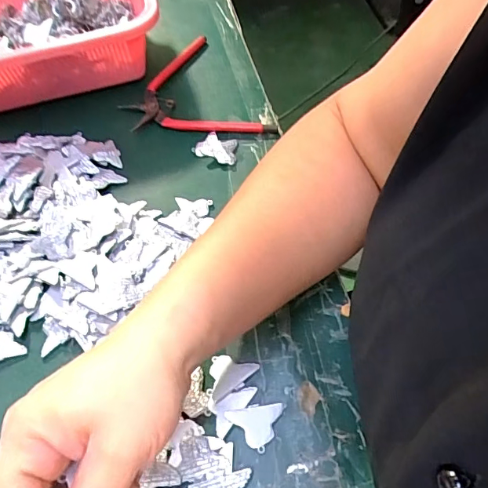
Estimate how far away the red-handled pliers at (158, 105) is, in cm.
43.4
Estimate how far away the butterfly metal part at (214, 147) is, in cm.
40.3
